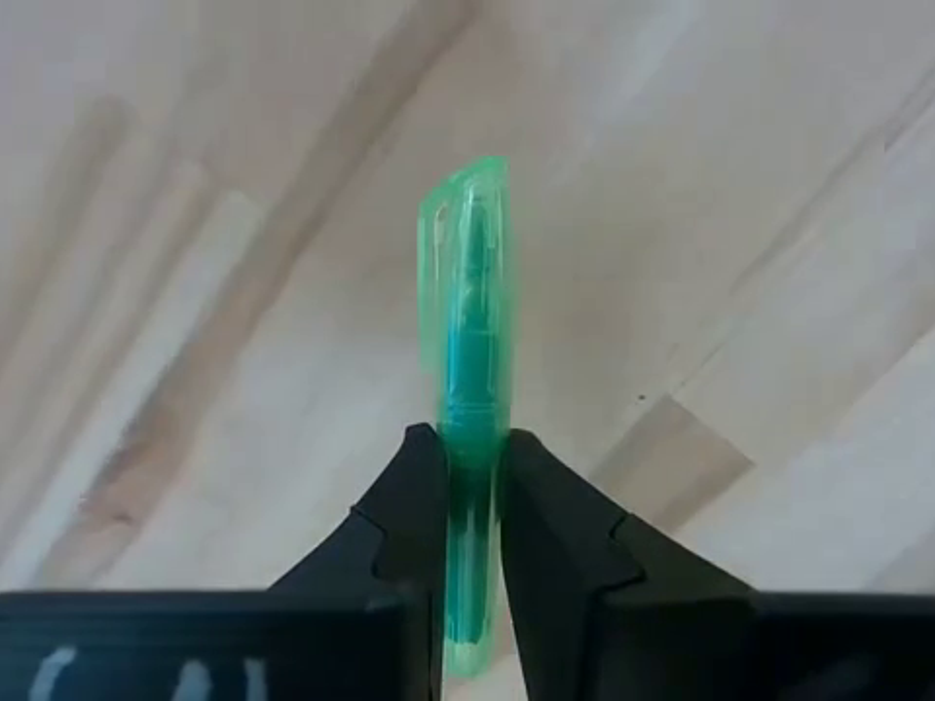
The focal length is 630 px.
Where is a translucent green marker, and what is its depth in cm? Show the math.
Location: (462, 256)
Endpoints: (437, 416), (509, 416)
Apparent size = 509 - 437 = 72 px
True size: about 1.1 cm
Distance = focal length * true size / apparent size = 630 * 1.1 / 72 = 9.6 cm
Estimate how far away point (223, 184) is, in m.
0.124
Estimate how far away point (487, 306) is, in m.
0.097
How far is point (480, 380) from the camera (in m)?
0.098
